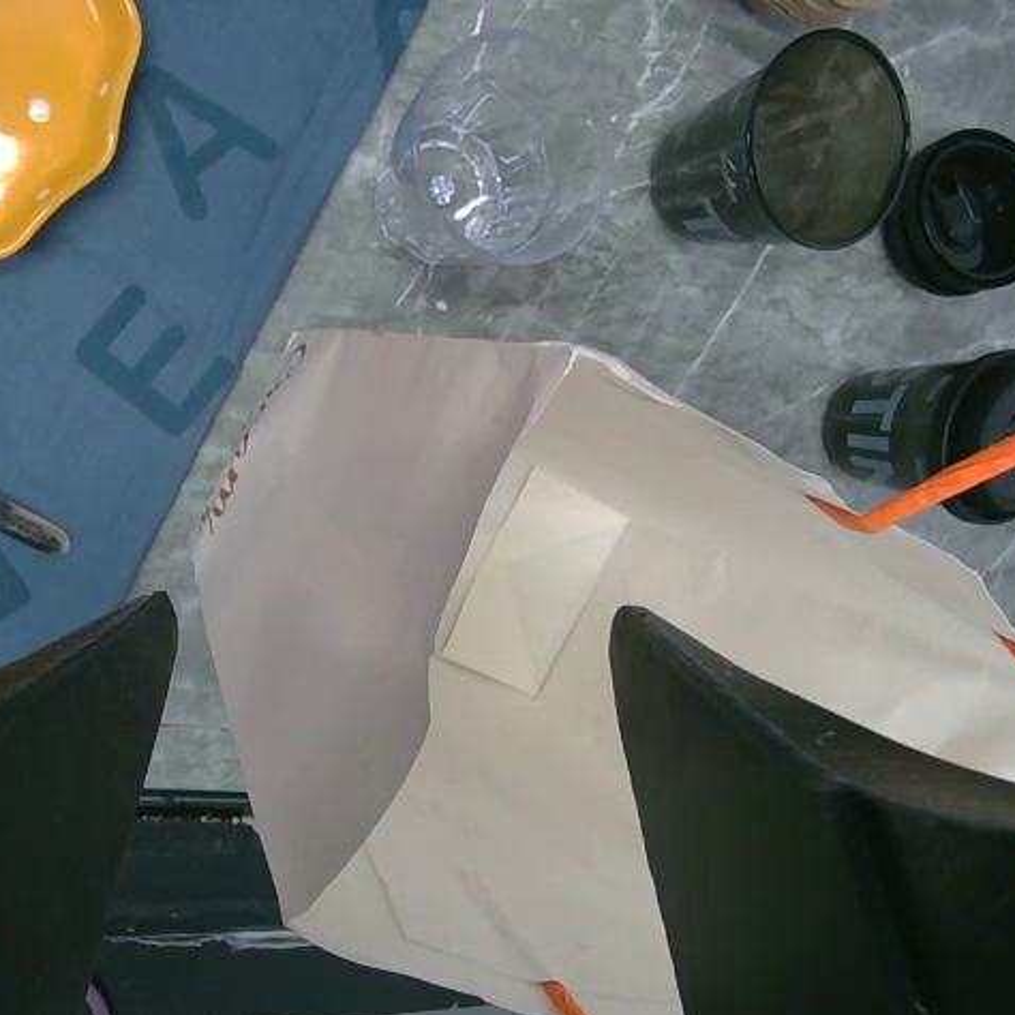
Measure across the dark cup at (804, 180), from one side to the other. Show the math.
Physical size ≈ 8.6 cm
Edges: (735, 86), (851, 243)
Size in pixels = √((851 - 735)² + (243 - 86)²) = 195 px
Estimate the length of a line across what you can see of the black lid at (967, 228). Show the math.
Physical size ≈ 9.0 cm
Edges: (940, 295), (1004, 138)
Size in pixels = √((1004 - 940)² + (295 - 138)²) = 170 px
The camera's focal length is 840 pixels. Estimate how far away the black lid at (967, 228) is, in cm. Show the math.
Depth = focal length × physical size / size in pixels = 840 × 9.0 / 170 = 44.5 cm
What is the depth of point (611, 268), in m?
0.434
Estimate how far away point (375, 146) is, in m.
0.383
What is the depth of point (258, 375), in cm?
38.4
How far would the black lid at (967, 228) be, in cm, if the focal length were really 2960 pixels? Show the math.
Depth = focal length × physical size / size in pixels = 2960 × 9.0 / 170 = 156.7 cm
